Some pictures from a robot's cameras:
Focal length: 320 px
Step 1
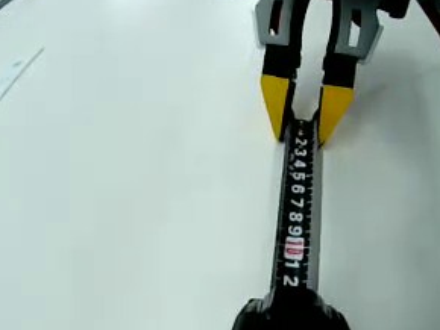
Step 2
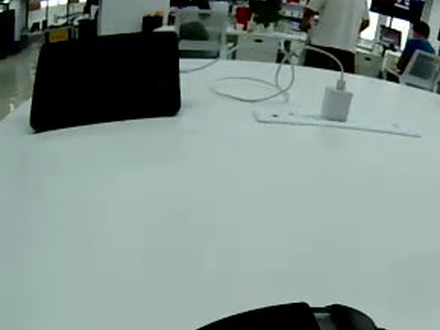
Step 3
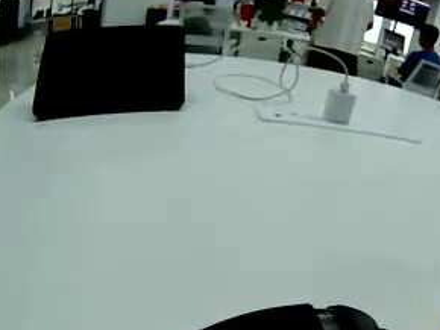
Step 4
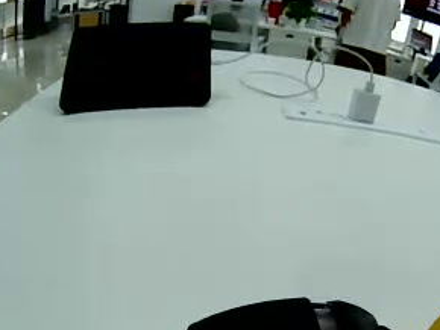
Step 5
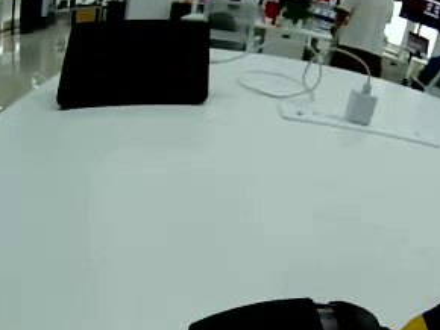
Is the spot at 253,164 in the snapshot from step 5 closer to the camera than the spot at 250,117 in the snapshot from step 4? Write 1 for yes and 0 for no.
1

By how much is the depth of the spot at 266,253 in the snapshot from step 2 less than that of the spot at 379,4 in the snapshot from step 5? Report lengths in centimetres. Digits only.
230.5

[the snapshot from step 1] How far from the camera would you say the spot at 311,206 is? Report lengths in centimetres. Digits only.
19.6

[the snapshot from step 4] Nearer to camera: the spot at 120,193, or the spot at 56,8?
spot at 120,193

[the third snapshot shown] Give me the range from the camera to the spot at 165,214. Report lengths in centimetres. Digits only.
25.0

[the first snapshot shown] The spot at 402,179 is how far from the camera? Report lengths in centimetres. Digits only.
20.5

